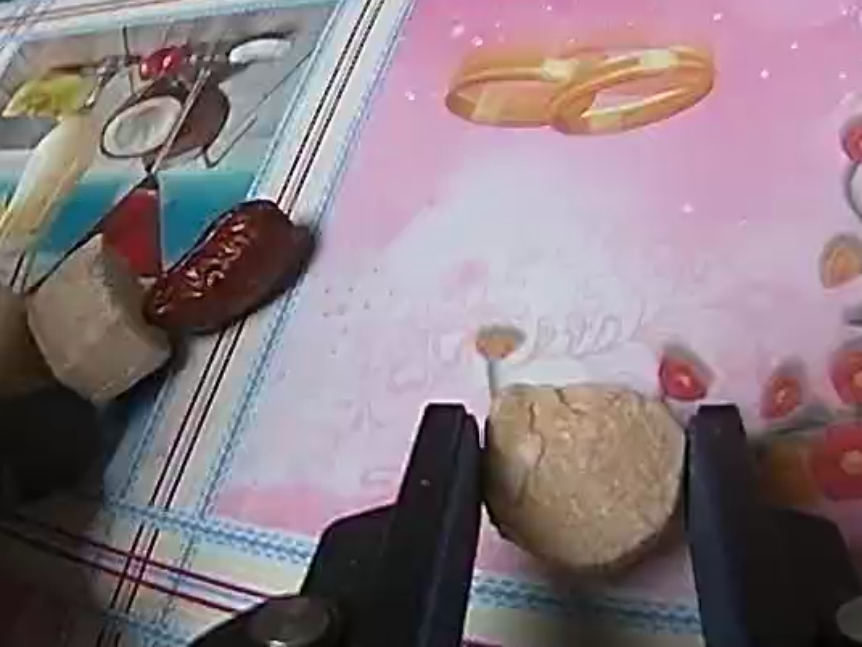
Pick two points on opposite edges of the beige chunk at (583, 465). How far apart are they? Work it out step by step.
Physical size ≈ 2.3 cm
Opposite edges: (578, 571), (587, 386)
Size in the image = √((587 − 578)² + (571 − 386)²) = 185 px
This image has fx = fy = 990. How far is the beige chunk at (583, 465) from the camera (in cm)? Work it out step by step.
Distance from the camera = focal length × physical size ÷ size in the image = 990 × 2.3 ÷ 185 = 12.3 cm
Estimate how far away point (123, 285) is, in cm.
16.6
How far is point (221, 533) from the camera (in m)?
0.148
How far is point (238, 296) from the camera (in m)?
0.170
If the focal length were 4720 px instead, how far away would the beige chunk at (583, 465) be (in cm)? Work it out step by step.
Distance from the camera = focal length × physical size ÷ size in the image = 4720 × 2.3 ÷ 185 = 58.7 cm
